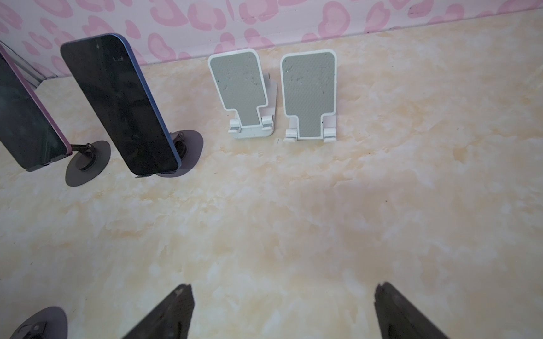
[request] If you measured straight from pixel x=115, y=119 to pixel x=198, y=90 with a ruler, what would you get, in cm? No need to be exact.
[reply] 18
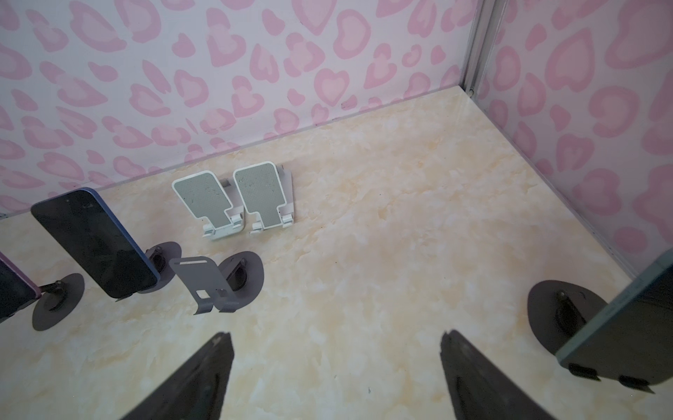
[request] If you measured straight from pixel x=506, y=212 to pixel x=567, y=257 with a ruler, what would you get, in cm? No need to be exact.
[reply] 8
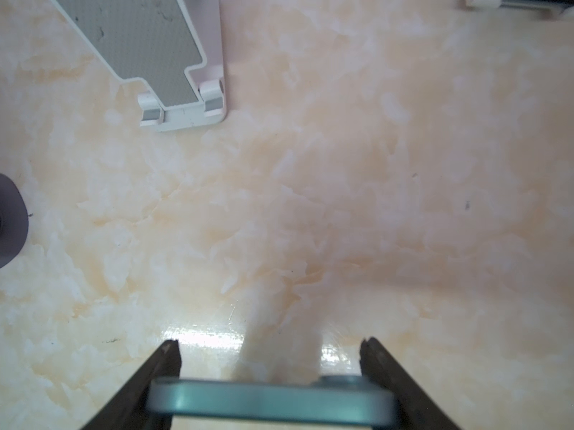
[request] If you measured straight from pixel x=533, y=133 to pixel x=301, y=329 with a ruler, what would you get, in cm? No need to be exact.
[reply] 20
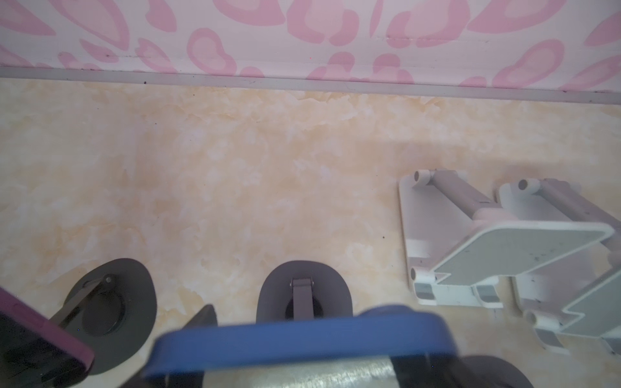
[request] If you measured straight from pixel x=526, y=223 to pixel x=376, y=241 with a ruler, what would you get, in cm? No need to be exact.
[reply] 11
